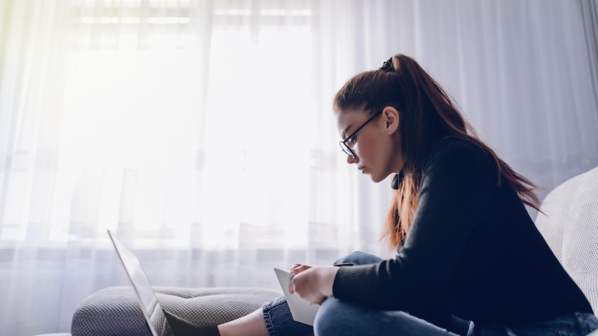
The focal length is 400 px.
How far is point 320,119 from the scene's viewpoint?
2.04 metres

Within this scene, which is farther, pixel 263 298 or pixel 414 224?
pixel 263 298

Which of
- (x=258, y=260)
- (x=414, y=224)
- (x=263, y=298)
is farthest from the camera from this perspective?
(x=258, y=260)

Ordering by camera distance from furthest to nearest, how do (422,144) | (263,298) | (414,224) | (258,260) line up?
(258,260), (263,298), (422,144), (414,224)

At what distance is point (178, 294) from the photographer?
1.31 metres

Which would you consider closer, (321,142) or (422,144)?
(422,144)

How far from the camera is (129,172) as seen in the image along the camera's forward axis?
6.50 ft

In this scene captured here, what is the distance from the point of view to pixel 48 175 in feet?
6.47

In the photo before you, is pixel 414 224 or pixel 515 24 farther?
pixel 515 24

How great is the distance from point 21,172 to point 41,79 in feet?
1.60

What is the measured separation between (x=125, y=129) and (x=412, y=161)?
167 centimetres

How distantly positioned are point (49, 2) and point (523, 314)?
2.48 m

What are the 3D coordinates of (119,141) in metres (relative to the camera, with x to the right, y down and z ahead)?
(-0.90, -0.13, 2.02)

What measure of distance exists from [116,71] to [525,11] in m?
2.15

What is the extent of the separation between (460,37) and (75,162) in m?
2.06

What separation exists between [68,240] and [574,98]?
2577mm

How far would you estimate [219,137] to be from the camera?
6.63 feet

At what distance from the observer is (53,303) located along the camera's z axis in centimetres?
189

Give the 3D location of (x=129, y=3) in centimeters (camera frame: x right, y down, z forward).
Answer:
(-90, -87, 214)

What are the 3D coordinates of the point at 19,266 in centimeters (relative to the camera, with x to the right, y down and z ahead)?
(-132, 46, 191)

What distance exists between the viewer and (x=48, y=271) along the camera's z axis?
1.91m

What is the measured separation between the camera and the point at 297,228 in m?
1.97

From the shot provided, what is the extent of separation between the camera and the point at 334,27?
211cm
